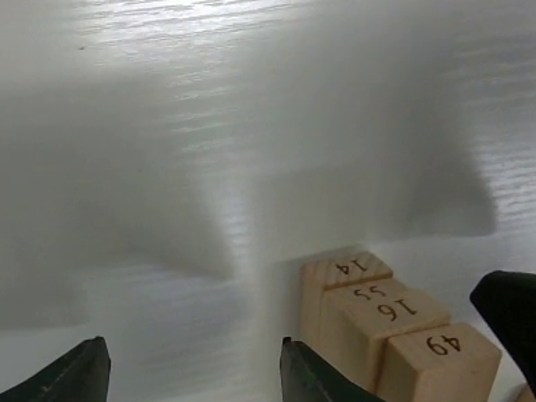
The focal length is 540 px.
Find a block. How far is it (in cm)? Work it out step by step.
Position in the image: (436, 372)
Opposite edges: (383, 352), (491, 389)
Apparent size = √((491 − 383)² + (389 − 352)²) = 114 px
Actual size ≈ 2.9 cm
Distance from the camera = focal length × actual size ÷ apparent size = 540 × 2.9 ÷ 114 = 13.7 cm
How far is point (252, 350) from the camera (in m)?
0.183
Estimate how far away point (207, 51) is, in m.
0.131
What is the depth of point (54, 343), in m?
0.158
